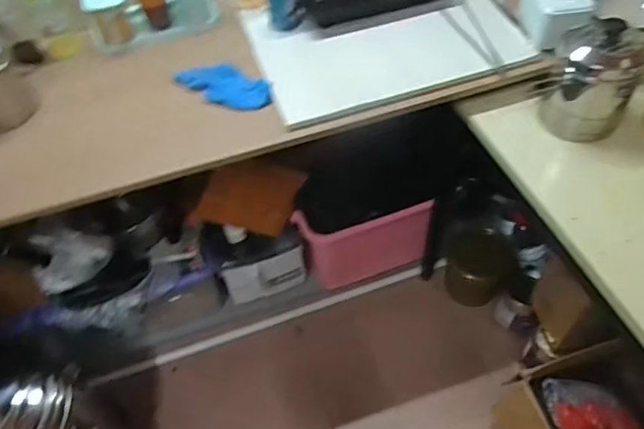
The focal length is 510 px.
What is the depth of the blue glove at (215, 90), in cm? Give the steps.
Edge pixels: (173, 74), (271, 100)
Physical span ≈ 21.3 cm
Apparent span = √((271 - 173)² + (100 - 74)²) = 101 px
Depth = focal length · physical span / apparent span = 510 · 21.3 / 101 = 107.6 cm
